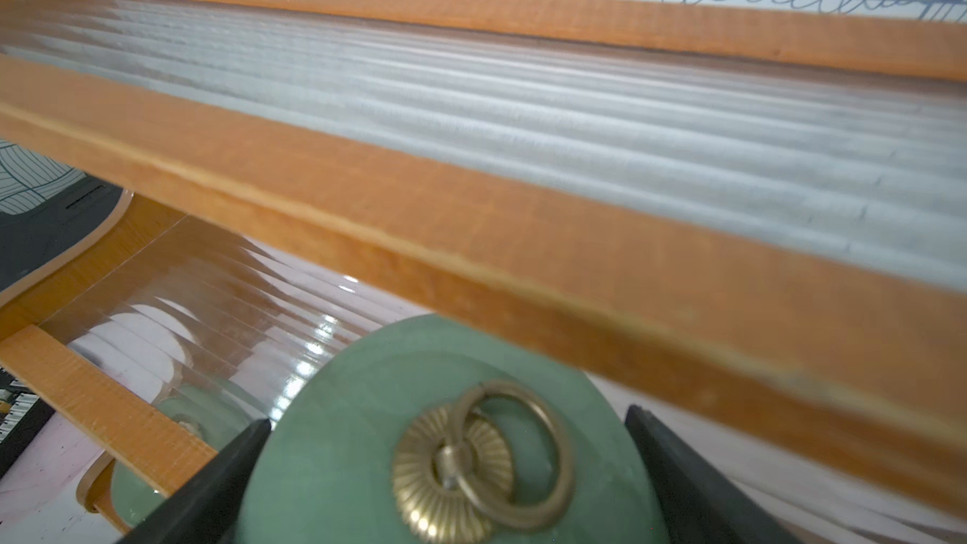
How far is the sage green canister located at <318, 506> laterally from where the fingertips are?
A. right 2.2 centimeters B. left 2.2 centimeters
B

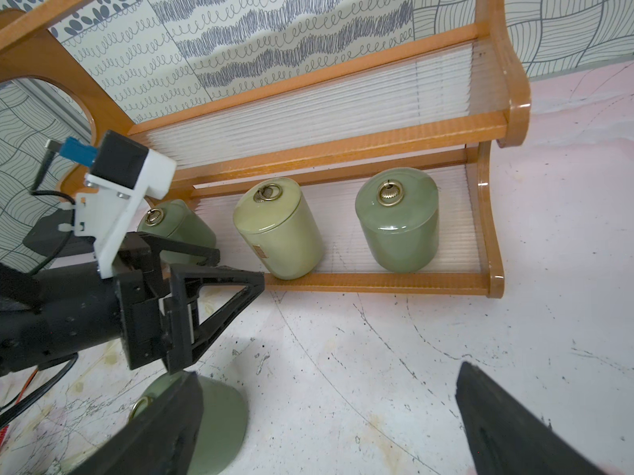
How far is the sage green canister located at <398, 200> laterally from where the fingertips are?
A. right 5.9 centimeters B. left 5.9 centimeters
A

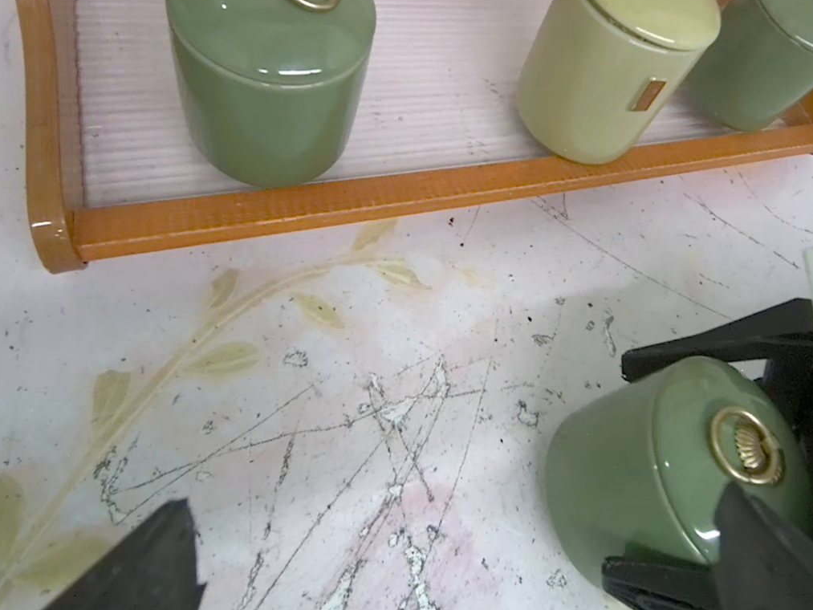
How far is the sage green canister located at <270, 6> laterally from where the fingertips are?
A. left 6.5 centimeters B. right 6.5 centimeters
A

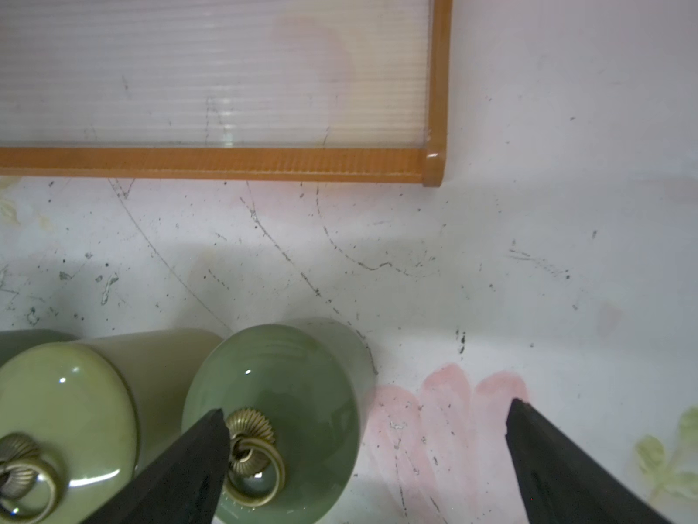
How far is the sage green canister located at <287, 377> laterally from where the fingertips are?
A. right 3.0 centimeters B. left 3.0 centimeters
B

